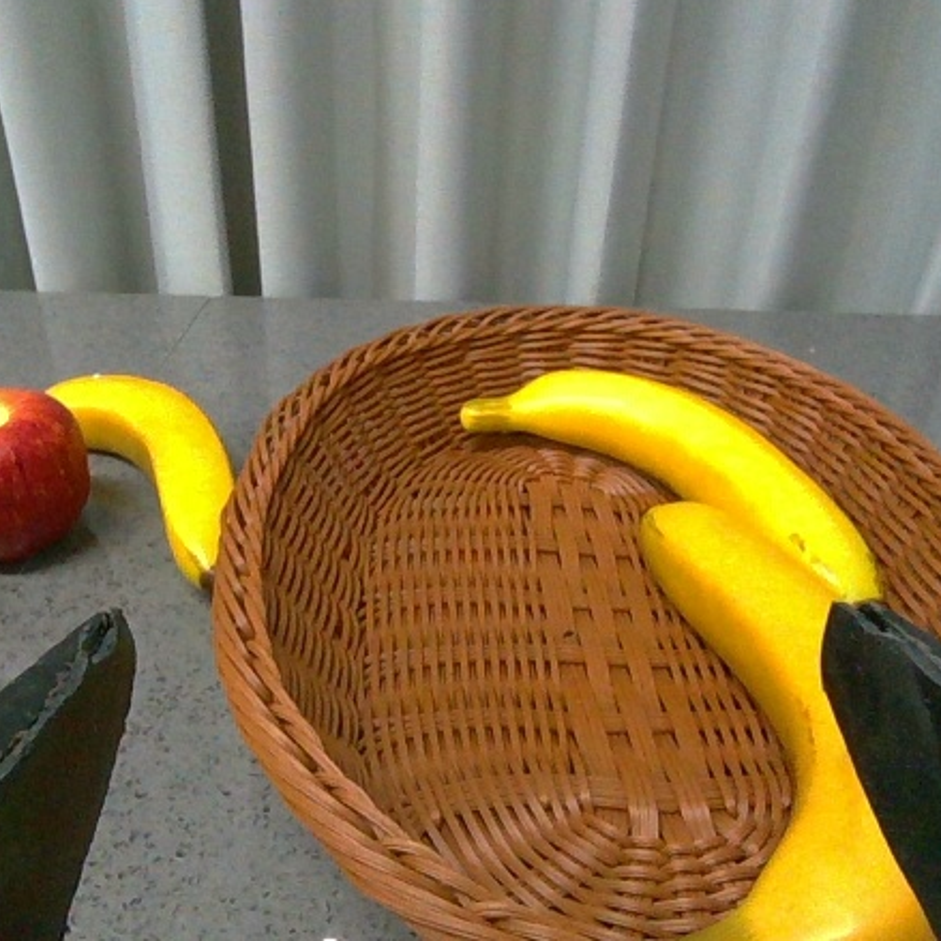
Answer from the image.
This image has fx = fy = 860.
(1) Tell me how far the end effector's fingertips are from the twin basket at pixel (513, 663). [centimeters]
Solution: 20.5 centimeters.
